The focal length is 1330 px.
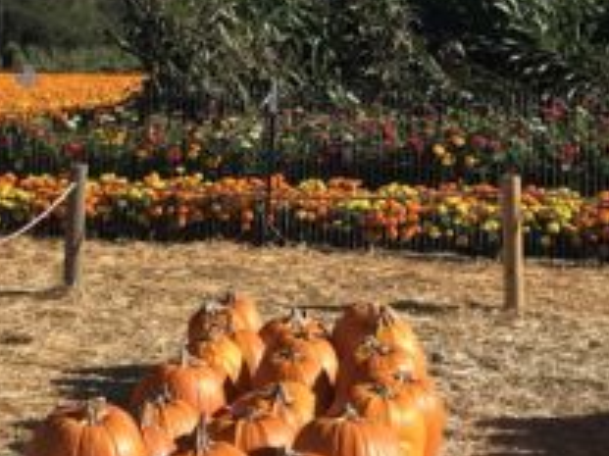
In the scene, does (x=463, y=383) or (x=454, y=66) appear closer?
(x=463, y=383)

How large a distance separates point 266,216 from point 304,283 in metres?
1.76

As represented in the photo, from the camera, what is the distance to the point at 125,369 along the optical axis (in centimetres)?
721

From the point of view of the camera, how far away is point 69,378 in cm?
694

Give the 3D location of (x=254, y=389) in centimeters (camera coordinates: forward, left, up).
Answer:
(560, 21, -67)

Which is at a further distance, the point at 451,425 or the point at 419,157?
the point at 419,157

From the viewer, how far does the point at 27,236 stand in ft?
37.8

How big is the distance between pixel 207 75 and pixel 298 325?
366 inches

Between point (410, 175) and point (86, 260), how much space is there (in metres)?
3.64

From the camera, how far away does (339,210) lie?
11.5m

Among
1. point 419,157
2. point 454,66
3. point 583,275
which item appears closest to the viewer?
point 583,275

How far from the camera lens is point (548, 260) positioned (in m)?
10.9

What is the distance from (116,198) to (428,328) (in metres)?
4.23

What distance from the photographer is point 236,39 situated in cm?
1512

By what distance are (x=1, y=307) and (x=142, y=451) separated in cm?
431

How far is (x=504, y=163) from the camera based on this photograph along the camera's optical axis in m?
12.5

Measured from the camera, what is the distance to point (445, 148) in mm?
12688

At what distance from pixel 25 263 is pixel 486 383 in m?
4.61

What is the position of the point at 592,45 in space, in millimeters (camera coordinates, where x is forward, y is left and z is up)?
(15012, -3174, 2027)

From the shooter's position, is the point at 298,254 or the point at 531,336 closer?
the point at 531,336

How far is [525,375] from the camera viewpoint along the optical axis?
7195mm

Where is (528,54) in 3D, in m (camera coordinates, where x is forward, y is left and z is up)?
(14.77, -2.43, 1.90)

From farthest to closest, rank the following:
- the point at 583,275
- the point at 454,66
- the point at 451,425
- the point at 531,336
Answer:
the point at 454,66 → the point at 583,275 → the point at 531,336 → the point at 451,425
